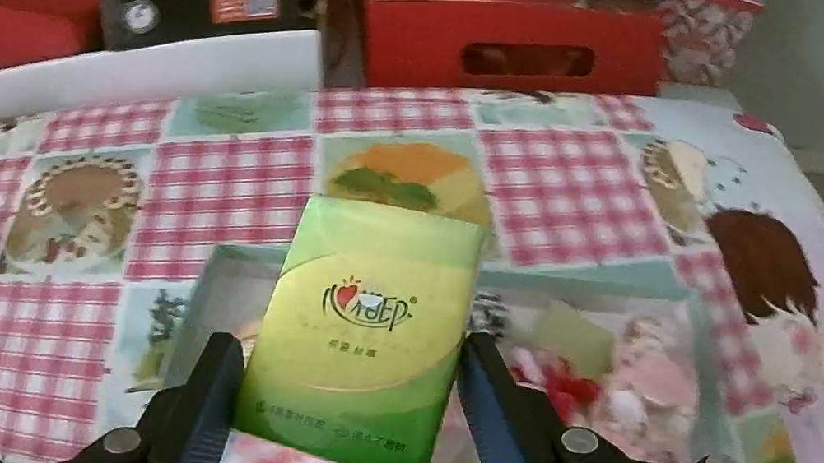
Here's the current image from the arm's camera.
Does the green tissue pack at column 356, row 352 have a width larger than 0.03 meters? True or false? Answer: True
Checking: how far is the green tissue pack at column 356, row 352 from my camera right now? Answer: 0.11 meters
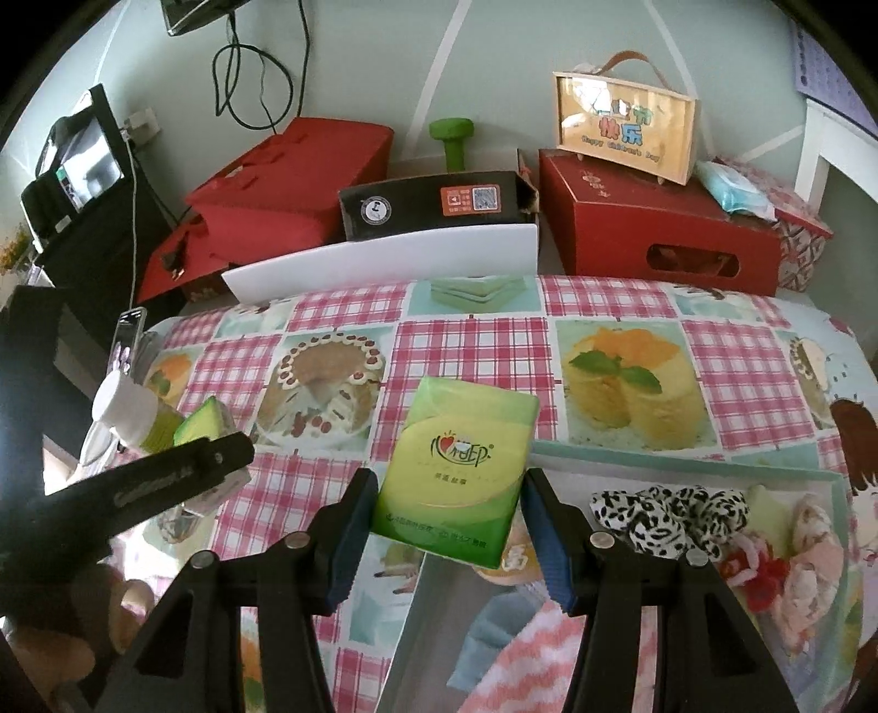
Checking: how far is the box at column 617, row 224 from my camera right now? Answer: 0.30 meters
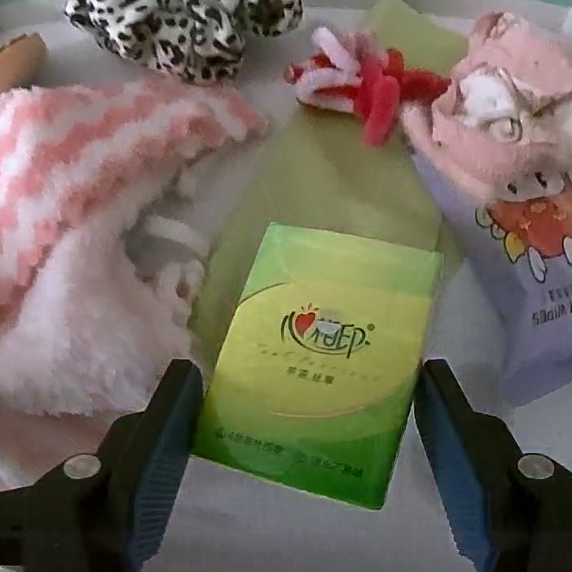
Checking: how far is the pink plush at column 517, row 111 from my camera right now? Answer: 0.14 meters
